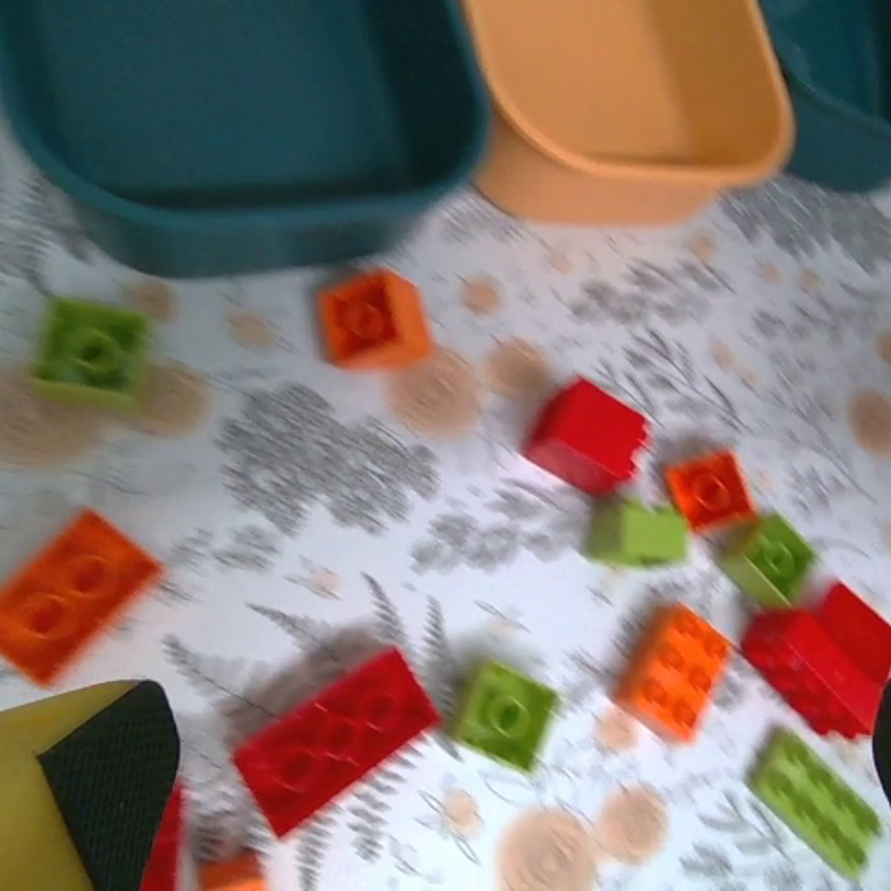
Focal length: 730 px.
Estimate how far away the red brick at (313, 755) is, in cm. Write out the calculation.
Physical size ~ 6.3 cm
Endpoints: (252, 797), (420, 684)
Size in pixels = sqrt((420 - 252)**2 + (797 - 684)**2) = 202 px
Distance from the camera = focal length * physical size / size in pixels = 730 * 6.3 / 202 = 22.8 cm
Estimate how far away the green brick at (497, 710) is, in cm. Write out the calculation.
Physical size ~ 3.5 cm
Endpoints: (462, 694), (546, 733)
Size in pixels = sqrt((546 - 462)**2 + (733 - 694)**2) = 93 px
Distance from the camera = focal length * physical size / size in pixels = 730 * 3.5 / 93 = 27.5 cm
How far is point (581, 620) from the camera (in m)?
0.310
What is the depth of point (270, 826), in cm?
22.6
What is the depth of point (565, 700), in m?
0.297
